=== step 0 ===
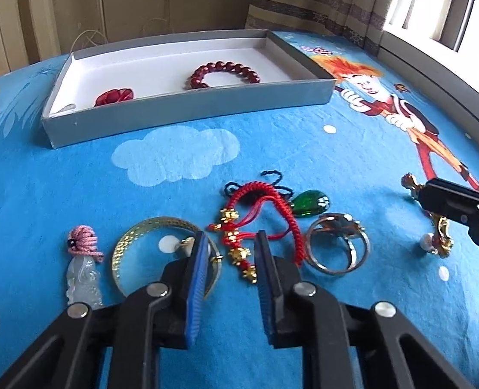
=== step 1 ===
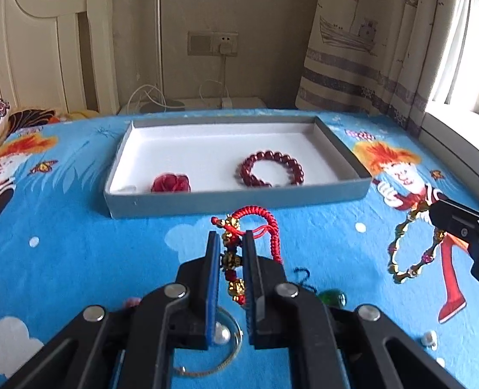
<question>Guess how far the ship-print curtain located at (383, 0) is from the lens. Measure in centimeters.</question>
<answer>47.7 cm</answer>
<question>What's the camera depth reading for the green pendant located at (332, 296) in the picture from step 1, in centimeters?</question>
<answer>19.6 cm</answer>
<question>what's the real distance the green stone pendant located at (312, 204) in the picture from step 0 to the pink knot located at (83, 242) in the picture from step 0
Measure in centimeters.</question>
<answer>14.8 cm</answer>
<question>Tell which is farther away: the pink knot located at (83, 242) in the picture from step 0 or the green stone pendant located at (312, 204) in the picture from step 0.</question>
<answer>The green stone pendant</answer>
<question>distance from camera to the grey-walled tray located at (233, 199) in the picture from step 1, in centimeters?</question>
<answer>25.9 cm</answer>
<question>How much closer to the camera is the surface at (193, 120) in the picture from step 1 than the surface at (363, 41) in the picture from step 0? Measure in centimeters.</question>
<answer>8.0 cm</answer>
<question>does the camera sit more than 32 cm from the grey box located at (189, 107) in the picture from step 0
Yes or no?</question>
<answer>No</answer>
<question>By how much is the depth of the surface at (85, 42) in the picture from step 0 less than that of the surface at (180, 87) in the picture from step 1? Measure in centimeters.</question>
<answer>26.2 cm</answer>
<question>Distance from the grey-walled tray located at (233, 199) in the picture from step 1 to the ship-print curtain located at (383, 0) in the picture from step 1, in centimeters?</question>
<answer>67.5 cm</answer>
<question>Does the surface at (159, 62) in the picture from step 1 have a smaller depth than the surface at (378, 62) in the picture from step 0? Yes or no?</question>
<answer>No</answer>
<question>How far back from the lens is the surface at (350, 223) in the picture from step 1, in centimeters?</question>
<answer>26.9 cm</answer>
